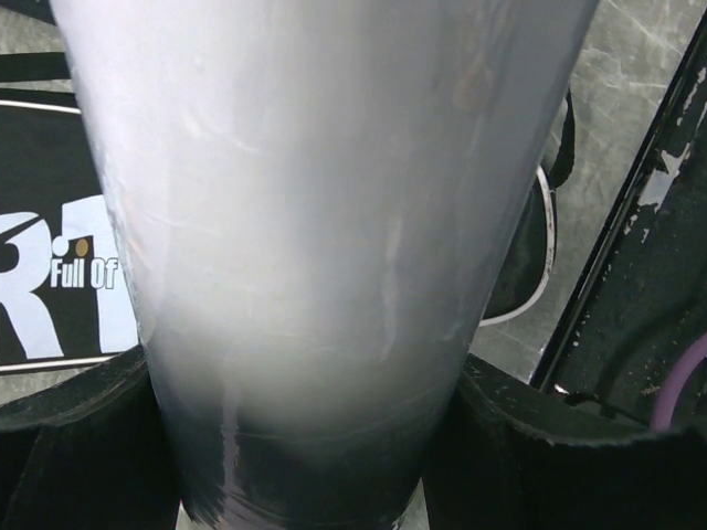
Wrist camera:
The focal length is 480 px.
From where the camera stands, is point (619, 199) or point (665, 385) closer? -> Point (665, 385)
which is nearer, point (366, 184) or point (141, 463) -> Point (366, 184)
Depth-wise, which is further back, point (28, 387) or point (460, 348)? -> Point (28, 387)
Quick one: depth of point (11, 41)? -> 33.8 cm
